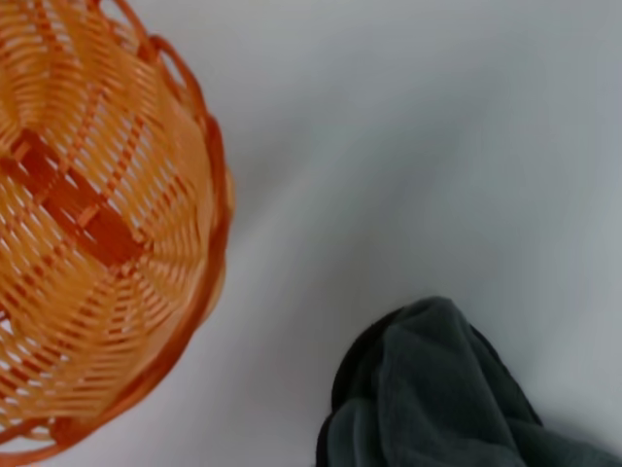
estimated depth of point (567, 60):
13.3 inches
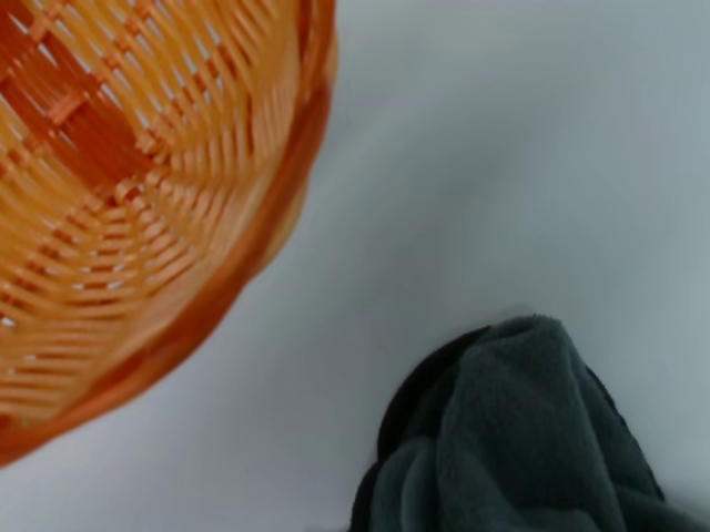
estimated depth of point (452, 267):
11.1 inches
